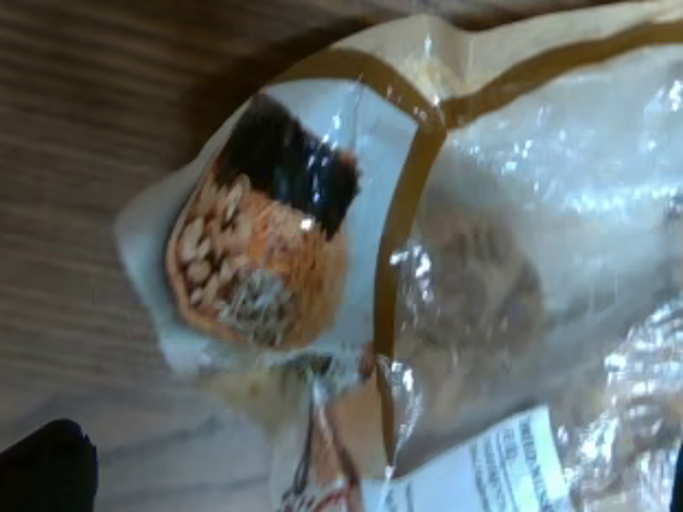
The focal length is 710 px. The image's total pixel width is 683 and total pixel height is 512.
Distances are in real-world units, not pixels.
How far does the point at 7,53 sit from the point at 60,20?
11mm

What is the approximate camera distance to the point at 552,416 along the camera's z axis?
0.439 ft

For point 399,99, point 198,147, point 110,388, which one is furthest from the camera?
point 110,388

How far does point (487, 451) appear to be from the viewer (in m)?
0.13

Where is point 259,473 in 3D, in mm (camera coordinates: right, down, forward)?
(-19, 50, 168)

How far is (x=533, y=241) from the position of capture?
123mm

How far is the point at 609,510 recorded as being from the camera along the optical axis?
0.470ft

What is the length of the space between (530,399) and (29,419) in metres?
0.11

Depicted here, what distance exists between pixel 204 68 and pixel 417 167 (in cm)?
4.4

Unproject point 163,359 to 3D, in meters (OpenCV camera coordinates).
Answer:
(-0.037, 0.022, 0.154)

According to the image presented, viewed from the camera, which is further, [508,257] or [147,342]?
[147,342]

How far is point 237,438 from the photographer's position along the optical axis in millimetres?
164

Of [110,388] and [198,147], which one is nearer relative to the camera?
[198,147]

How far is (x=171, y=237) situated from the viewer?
107 millimetres

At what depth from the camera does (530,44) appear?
0.11 metres

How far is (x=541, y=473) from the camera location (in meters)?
0.14

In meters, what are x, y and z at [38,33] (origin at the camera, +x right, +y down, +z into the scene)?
(-0.053, -0.039, 0.125)

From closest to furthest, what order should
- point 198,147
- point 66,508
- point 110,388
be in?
1. point 66,508
2. point 198,147
3. point 110,388

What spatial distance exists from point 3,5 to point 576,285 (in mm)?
112

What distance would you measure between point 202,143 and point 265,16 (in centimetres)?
2.7

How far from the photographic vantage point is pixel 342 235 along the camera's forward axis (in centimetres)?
11.4

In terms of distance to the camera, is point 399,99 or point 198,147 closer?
point 399,99
